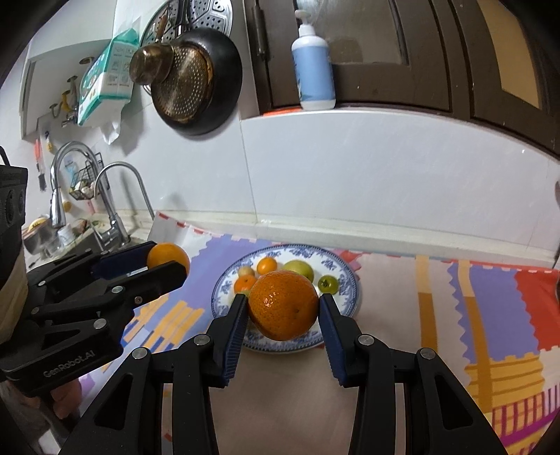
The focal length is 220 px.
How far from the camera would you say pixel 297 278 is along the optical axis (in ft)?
0.38

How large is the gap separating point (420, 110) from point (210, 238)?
0.50 m

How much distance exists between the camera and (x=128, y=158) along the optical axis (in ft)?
1.61

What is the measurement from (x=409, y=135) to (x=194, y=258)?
1.493 ft

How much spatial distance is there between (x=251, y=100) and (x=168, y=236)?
1.133 ft

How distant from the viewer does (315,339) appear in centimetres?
23.3

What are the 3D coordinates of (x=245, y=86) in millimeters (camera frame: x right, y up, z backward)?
(-69, 279, -313)

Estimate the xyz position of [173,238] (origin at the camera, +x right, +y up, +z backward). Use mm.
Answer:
(-259, 4, -462)

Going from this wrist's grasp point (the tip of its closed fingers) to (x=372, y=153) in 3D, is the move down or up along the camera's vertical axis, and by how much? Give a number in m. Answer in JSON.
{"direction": "up", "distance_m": 0.167}

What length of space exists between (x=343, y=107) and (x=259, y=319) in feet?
1.13

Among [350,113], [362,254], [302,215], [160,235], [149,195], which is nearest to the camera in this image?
[350,113]

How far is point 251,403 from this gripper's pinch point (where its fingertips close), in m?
0.15

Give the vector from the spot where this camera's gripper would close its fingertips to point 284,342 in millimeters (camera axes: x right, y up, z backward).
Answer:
(1, -84, -106)

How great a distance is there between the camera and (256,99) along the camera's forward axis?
1.169 ft

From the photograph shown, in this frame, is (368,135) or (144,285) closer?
(144,285)

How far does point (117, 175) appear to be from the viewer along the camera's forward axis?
1.848 ft

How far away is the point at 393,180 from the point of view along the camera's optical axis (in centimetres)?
29.3

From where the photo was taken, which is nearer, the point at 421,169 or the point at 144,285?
the point at 144,285

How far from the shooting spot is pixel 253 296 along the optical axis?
113 millimetres

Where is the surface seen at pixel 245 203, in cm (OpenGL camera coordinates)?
(-7.6, 7.5, -42.6)

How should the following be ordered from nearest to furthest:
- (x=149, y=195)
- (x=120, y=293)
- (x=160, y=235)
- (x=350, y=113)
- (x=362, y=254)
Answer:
(x=120, y=293) < (x=350, y=113) < (x=362, y=254) < (x=160, y=235) < (x=149, y=195)

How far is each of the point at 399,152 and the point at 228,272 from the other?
336 millimetres

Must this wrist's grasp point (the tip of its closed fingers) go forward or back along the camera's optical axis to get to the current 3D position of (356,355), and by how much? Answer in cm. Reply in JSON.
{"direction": "back", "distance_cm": 5.7}

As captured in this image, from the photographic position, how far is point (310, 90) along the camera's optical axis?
27.0cm

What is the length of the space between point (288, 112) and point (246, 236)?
0.850 feet

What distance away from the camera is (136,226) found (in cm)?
63.0

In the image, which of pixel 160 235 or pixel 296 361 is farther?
pixel 160 235
